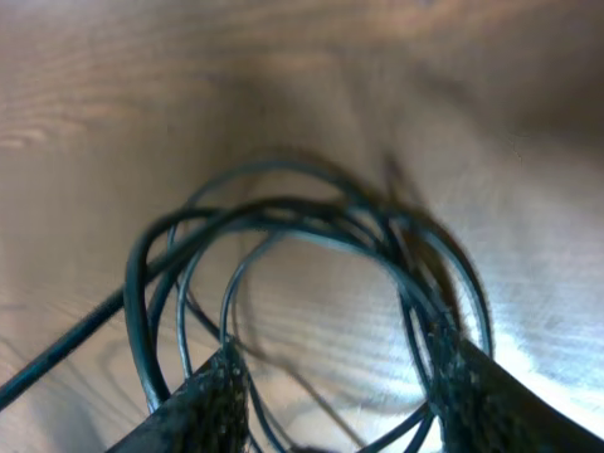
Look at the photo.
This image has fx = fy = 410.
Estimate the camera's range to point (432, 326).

~0.186 meters

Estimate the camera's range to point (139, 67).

~0.321 meters

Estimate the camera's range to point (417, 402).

~0.199 meters

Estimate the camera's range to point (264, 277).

~0.255 meters

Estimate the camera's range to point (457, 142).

~0.179 meters

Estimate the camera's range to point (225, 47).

~0.263 meters

